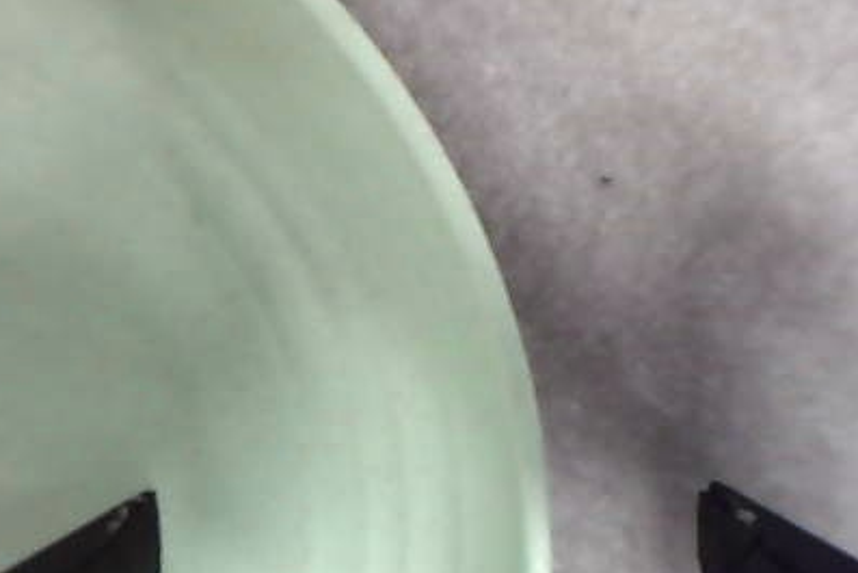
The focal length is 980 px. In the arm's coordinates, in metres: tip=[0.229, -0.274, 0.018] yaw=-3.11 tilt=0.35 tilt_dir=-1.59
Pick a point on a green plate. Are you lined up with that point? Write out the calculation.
Green plate: pixel (100, 223)
Going straight down, the gripper lands at: (430, 522)
Gap right in the image ~ -0.045 m
Gap up in the image ~ 0.041 m
Image right, in the arm's axes = (cos(yaw), sin(yaw)) = (cos(-3.11), sin(-3.11)) = (-1.000, -0.032)
Image up, in the arm's axes = (-sin(yaw), cos(yaw)) = (0.032, -1.000)
Move = gap right * image right + gap up * image up = -0.045 * (-1.000, -0.032) + 0.041 * (0.032, -1.000) = (0.046, -0.040) m
Goal = tip + move = (0.229, -0.274) + (0.046, -0.040) = (0.275, -0.314) m
Length of the move = sqrt(0.046**2 + (-0.040)**2) = 0.061 m
Lined up (within 0.02 m)? 0.061 >= 0.02, so no
